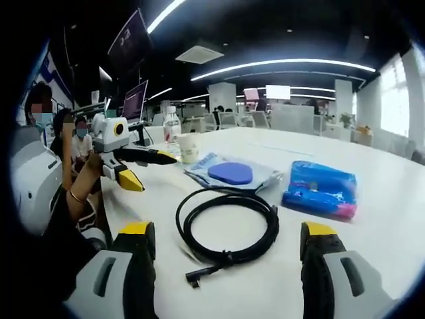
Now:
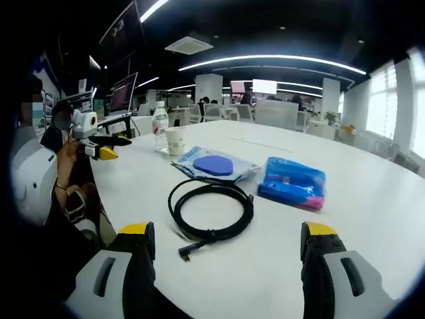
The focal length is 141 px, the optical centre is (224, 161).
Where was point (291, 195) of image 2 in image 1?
[320, 203]
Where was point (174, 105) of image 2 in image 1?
[189, 115]
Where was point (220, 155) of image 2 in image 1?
[237, 161]
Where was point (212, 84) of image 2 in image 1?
[225, 92]
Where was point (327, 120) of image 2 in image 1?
[342, 123]
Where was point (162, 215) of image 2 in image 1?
[170, 229]
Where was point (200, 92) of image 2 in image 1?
[215, 101]
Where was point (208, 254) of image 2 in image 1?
[222, 280]
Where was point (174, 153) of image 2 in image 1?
[188, 161]
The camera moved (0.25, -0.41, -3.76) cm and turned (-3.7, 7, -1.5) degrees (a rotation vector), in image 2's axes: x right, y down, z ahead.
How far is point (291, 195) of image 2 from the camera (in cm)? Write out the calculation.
In image 1: (320, 203)
Lens distortion: too large to triangulate
Estimated depth ≈ 22.8 cm
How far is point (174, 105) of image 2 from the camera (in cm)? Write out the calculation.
In image 1: (189, 115)
Lens distortion: too large to triangulate
Estimated depth ≈ 478.8 cm
